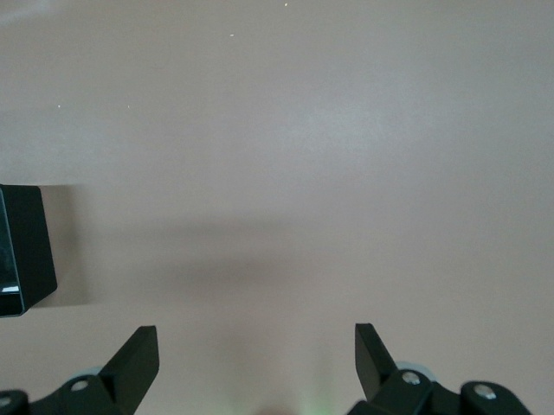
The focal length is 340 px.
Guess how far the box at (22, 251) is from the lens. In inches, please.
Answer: roughly 23.6 inches
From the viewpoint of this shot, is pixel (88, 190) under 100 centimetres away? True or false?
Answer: true
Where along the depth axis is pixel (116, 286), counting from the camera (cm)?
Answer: roughly 69.6 centimetres
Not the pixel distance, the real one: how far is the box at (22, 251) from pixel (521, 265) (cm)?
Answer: roughly 94.6 centimetres
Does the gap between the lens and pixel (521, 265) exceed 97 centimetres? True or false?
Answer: false
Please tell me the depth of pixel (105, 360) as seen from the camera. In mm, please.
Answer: roughly 719 millimetres
